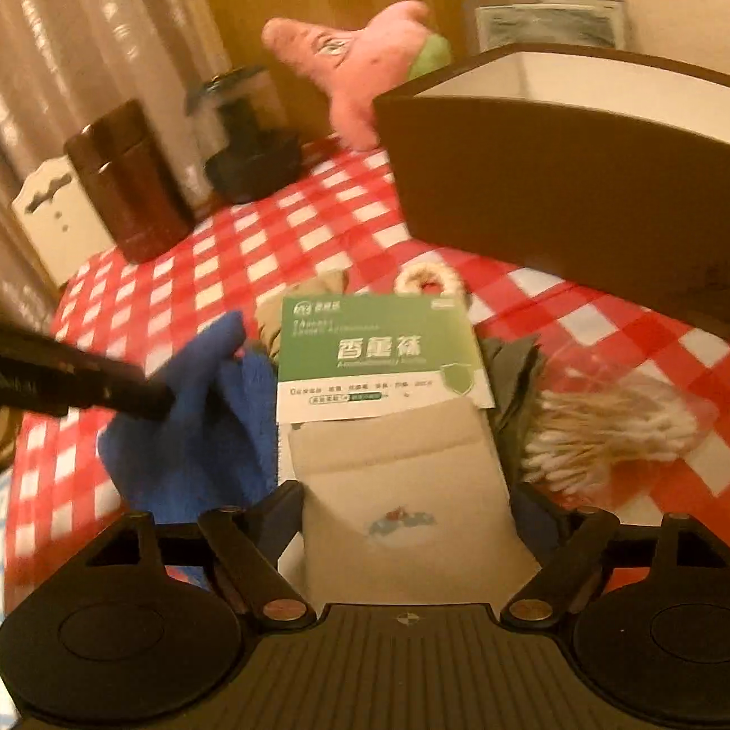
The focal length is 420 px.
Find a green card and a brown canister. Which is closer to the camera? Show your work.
Green card: at (369, 356), depth ≈ 18.9 cm
Brown canister: at (122, 168), depth ≈ 33.5 cm
Comparison: 18.9 < 33.5
Answer: green card
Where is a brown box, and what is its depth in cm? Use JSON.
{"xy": [693, 194], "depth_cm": 15.1}
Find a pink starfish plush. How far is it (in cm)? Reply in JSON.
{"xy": [353, 64], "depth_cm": 37.9}
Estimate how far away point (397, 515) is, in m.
0.13
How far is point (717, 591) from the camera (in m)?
0.05
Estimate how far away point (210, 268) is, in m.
0.37
